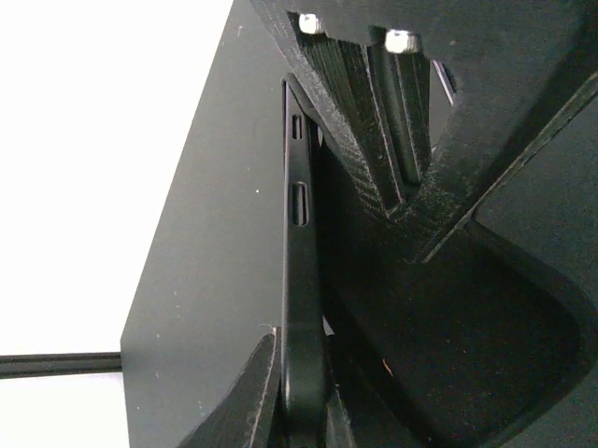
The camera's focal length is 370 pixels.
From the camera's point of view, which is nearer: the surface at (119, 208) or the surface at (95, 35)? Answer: surface at (95, 35)
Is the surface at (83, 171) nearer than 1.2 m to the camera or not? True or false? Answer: True.
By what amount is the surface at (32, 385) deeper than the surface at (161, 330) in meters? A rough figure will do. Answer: 0.11
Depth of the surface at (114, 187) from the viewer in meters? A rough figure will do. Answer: 0.59
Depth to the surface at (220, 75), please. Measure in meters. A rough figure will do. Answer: 0.51
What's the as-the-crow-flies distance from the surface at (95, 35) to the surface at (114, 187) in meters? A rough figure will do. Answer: 0.22
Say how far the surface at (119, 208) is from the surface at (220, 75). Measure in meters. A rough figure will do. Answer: 0.28
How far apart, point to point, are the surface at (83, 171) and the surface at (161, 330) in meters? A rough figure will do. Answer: 0.27
